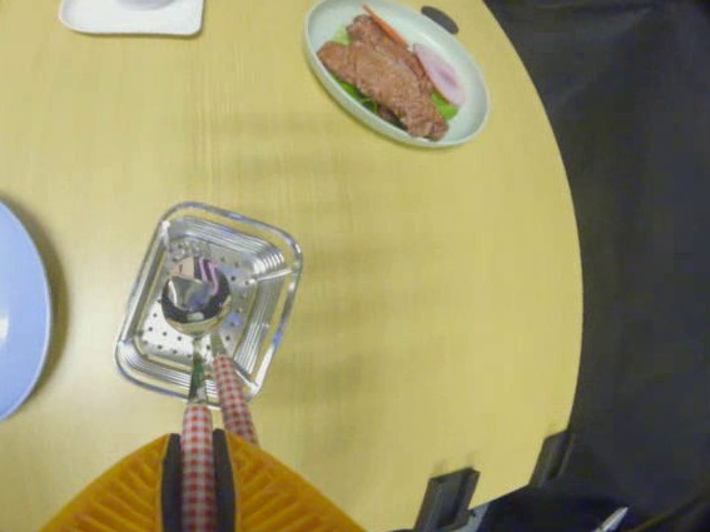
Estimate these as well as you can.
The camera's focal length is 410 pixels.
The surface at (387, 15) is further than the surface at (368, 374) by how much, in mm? The front-to-back separation from the surface at (368, 374) back to the surface at (387, 15) is 55 mm.
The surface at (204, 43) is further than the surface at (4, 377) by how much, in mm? The front-to-back separation from the surface at (4, 377) back to the surface at (204, 43) is 106 mm.
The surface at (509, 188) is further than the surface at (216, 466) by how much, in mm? The front-to-back separation from the surface at (216, 466) back to the surface at (509, 188) is 305 mm.
